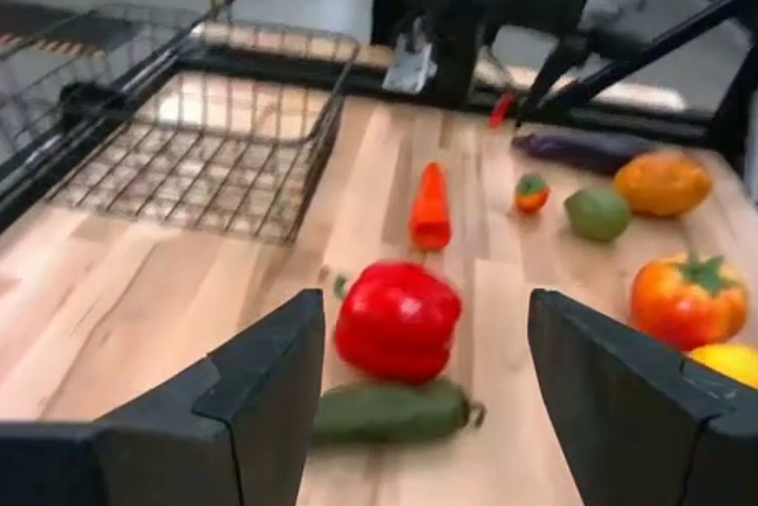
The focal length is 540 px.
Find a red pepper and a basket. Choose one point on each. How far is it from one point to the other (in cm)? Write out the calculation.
Red pepper: at (399, 312), depth: about 33.9 cm
Basket: at (180, 145), depth: about 58.5 cm
Offset across the image: about 27.0 cm
Depth offset = 58.5 - 33.9 = 24.6 cm
Total distance = sqrt(offset across the image^2 + depth offset^2) = sqrt(27.0^2 + 24.6^2) = 36.5 cm
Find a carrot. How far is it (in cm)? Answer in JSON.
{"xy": [429, 220], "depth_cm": 46.9}
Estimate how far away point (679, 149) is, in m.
0.685
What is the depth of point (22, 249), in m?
0.442
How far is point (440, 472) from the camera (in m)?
0.329
